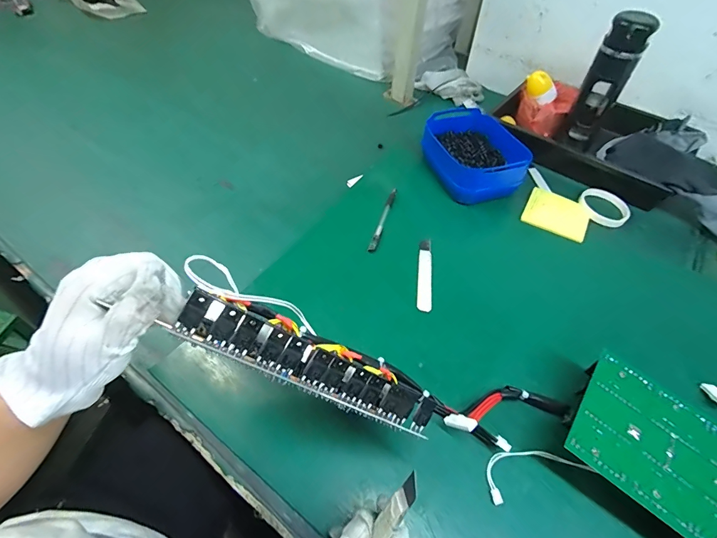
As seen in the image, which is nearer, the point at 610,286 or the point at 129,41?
the point at 610,286

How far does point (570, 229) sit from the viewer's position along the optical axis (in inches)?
25.97

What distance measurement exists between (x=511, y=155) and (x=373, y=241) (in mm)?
330

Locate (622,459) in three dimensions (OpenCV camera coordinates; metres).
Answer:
(0.261, 0.188, 0.371)

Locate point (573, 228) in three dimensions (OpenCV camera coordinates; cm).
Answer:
(37.8, -7.1, 66.0)

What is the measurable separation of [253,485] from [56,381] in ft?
0.815

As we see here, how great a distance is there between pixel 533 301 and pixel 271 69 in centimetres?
86.6

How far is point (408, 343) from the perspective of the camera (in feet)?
1.703

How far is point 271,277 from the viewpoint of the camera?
22.58 inches

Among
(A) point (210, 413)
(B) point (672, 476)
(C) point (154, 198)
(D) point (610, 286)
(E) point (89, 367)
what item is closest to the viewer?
(E) point (89, 367)

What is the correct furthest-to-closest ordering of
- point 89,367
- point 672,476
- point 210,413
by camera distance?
point 210,413 > point 672,476 > point 89,367

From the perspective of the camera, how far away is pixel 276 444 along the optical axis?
46.6 centimetres

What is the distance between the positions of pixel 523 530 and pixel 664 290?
0.441 metres

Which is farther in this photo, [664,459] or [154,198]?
[154,198]

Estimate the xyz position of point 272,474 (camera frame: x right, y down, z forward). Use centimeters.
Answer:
(-10.3, 24.7, 45.3)

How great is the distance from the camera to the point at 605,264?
0.618 metres

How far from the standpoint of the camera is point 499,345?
1.692 ft

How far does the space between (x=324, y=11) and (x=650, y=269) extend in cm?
91.9

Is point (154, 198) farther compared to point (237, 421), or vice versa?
point (154, 198)

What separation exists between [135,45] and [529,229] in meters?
1.133

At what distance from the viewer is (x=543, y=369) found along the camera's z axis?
0.493 metres

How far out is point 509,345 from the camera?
1.692 feet

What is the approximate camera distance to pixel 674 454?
379 mm
